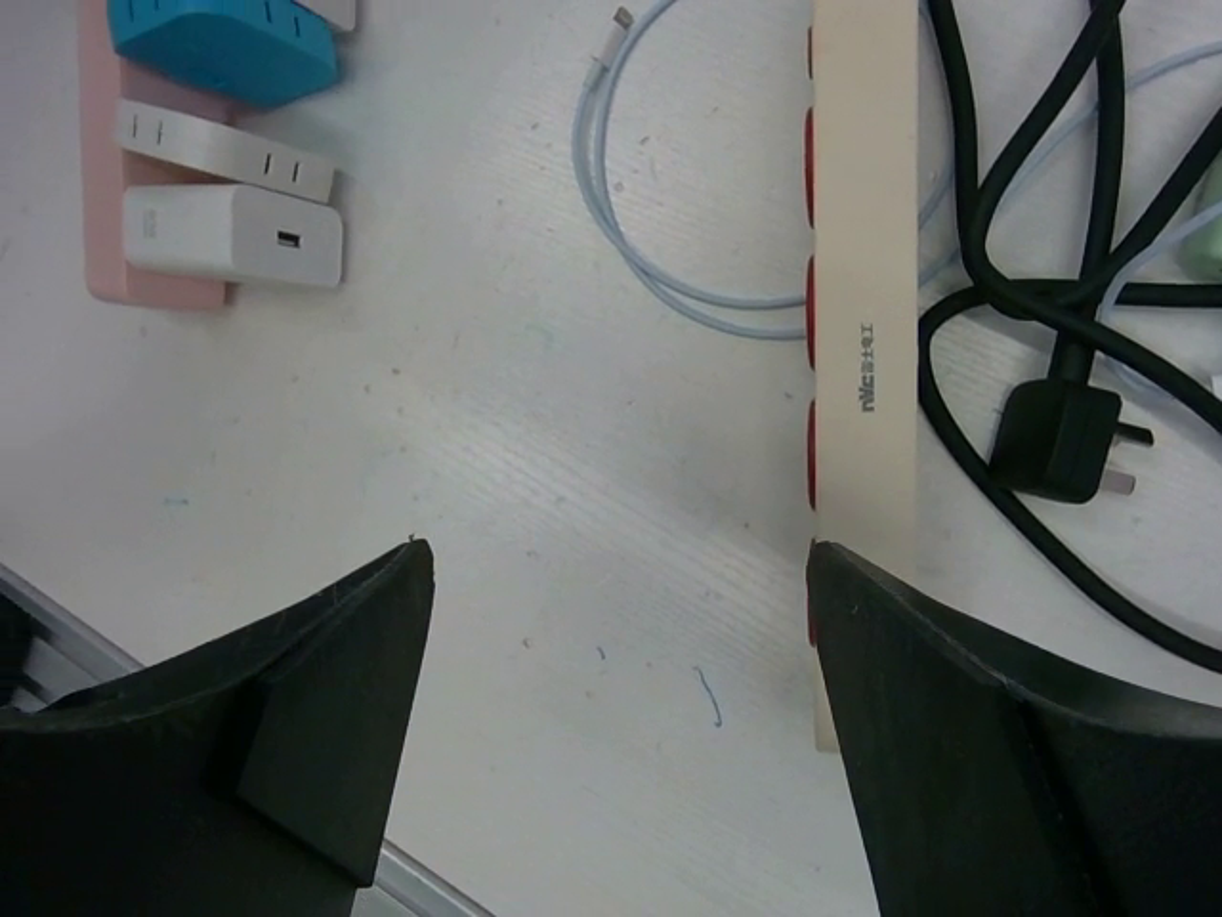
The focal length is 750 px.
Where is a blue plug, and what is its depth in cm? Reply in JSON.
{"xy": [260, 52], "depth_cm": 27.2}
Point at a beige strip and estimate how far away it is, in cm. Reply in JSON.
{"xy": [863, 37], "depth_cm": 20.4}
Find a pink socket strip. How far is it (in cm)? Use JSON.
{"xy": [111, 77], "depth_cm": 26.9}
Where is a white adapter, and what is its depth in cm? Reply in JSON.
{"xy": [239, 234], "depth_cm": 26.4}
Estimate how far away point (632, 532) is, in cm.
28.6
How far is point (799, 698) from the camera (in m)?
0.27
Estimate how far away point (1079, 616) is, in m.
0.24
